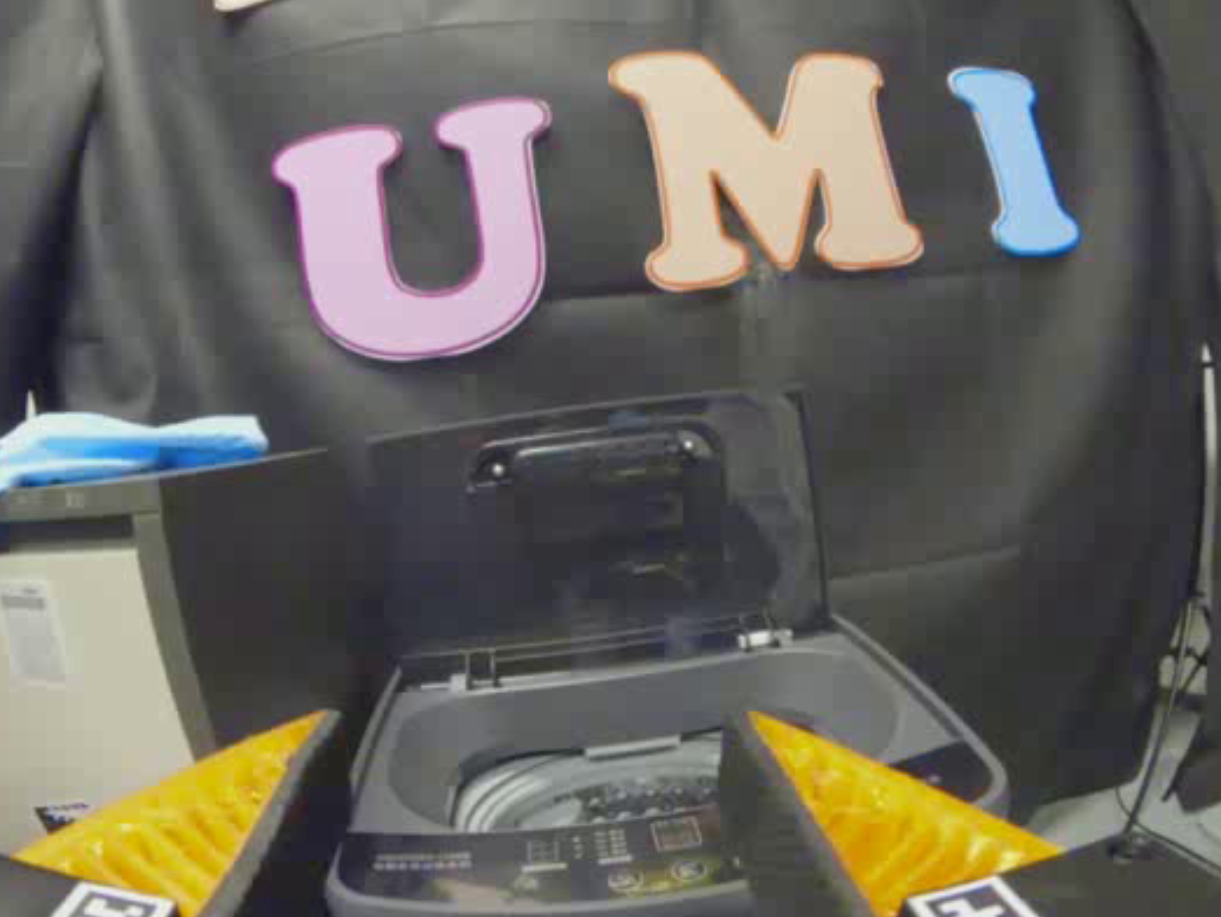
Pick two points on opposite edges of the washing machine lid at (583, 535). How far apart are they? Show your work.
Actual size ≈ 32.8 cm
Edges: (387, 561), (811, 506)
Size in pixels = √((811 - 387)² + (561 - 506)²) = 428 px
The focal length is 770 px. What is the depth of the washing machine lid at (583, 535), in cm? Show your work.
Distance from the camera = focal length · actual size / size in pixels = 770 · 32.8 / 428 = 59.0 cm
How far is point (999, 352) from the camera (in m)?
0.771
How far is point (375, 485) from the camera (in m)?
0.559
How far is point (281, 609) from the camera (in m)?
0.393
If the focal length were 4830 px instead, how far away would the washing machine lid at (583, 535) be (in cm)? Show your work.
Distance from the camera = focal length · actual size / size in pixels = 4830 · 32.8 / 428 = 370.1 cm
